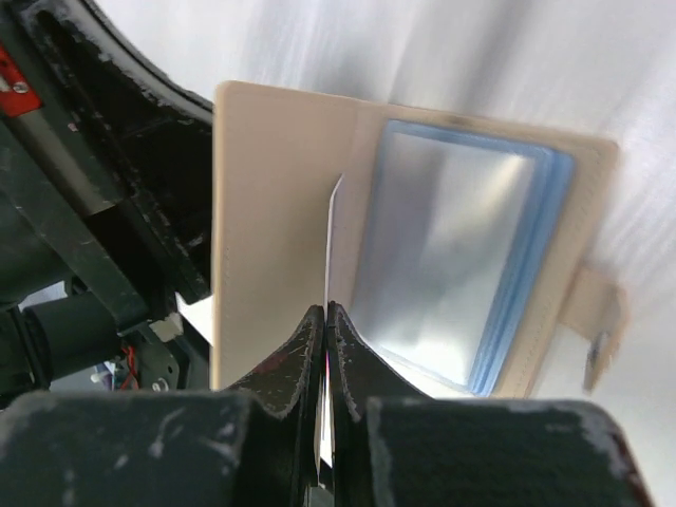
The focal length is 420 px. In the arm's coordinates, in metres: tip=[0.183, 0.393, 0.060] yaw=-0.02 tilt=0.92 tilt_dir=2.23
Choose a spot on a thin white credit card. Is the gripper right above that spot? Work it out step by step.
Thin white credit card: at (330, 238)
Going straight down, the gripper lands at: (390, 288)
Gap right in the picture ≈ -0.012 m
Gap up in the picture ≈ 0.024 m
Picture right, in the arm's axes = (cos(yaw), sin(yaw)) = (cos(-0.02), sin(-0.02)) = (1.000, -0.020)
Picture up, in the arm's axes = (-sin(yaw), cos(yaw)) = (0.020, 1.000)
Move = gap right × picture right + gap up × picture up = -0.012 × (1.000, -0.020) + 0.024 × (0.020, 1.000) = (-0.012, 0.024) m
Goal = tip + move = (0.183, 0.393) + (-0.012, 0.024) = (0.171, 0.417) m
Distance to move = √((-0.012)² + 0.024²) = 0.027 m
Lined up (within 0.02 m)? 0.027 ≥ 0.02, so no
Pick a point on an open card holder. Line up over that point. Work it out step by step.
Open card holder: at (280, 211)
Going straight down, the gripper lands at: (390, 288)
Gap right in the picture ≈ -0.012 m
Gap up in the picture ≈ 0.037 m
Picture right, in the arm's axes = (cos(yaw), sin(yaw)) = (cos(-0.02), sin(-0.02)) = (1.000, -0.020)
Picture up, in the arm's axes = (-sin(yaw), cos(yaw)) = (0.020, 1.000)
Move = gap right × picture right + gap up × picture up = -0.012 × (1.000, -0.020) + 0.037 × (0.020, 1.000) = (-0.011, 0.037) m
Goal = tip + move = (0.183, 0.393) + (-0.011, 0.037) = (0.172, 0.430) m
Distance to move = √((-0.011)² + 0.037²) = 0.039 m
Lined up before the move (within 0.02 m)? 0.039 ≥ 0.02, so no
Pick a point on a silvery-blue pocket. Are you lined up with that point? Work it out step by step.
Silvery-blue pocket: at (454, 265)
Going straight down, the gripper lands at: (390, 288)
Gap right in the picture ≈ 0.028 m
Gap up in the picture ≈ 0.014 m
Picture right, in the arm's axes = (cos(yaw), sin(yaw)) = (cos(-0.02), sin(-0.02)) = (1.000, -0.020)
Picture up, in the arm's axes = (-sin(yaw), cos(yaw)) = (0.020, 1.000)
Move = gap right × picture right + gap up × picture up = 0.028 × (1.000, -0.020) + 0.014 × (0.020, 1.000) = (0.028, 0.013) m
Goal = tip + move = (0.183, 0.393) + (0.028, 0.013) = (0.211, 0.406) m
Distance to move = √(0.028² + 0.013²) = 0.031 m
Lined up (within 0.02 m)? 0.031 ≥ 0.02, so no
